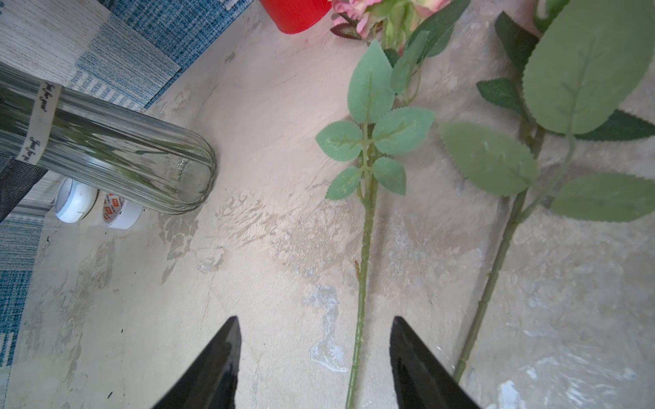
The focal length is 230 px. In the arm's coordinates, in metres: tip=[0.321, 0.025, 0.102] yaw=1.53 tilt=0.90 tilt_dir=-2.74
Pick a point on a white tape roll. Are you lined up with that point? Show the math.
White tape roll: at (119, 212)
Spot straight below the gripper: (383, 313)
Offset right in the image ≈ -0.403 m
Offset up in the image ≈ 0.116 m
Image right, in the arm's axes = (cos(yaw), sin(yaw)) = (cos(1.53), sin(1.53)) = (0.041, 0.999)
Image up, in the arm's axes = (-sin(yaw), cos(yaw)) = (-0.999, 0.041)
Move = offset right * image right + offset up * image up = -0.403 * (0.041, 0.999) + 0.116 * (-0.999, 0.041) = (-0.132, -0.398) m
New position = tip + move = (0.321, 0.025) + (-0.132, -0.398) = (0.189, -0.373) m
Distance to move = sqrt((-0.132)^2 + (-0.398)^2) = 0.419 m
Lined up (within 0.02 m)? 0.419 >= 0.02, so no
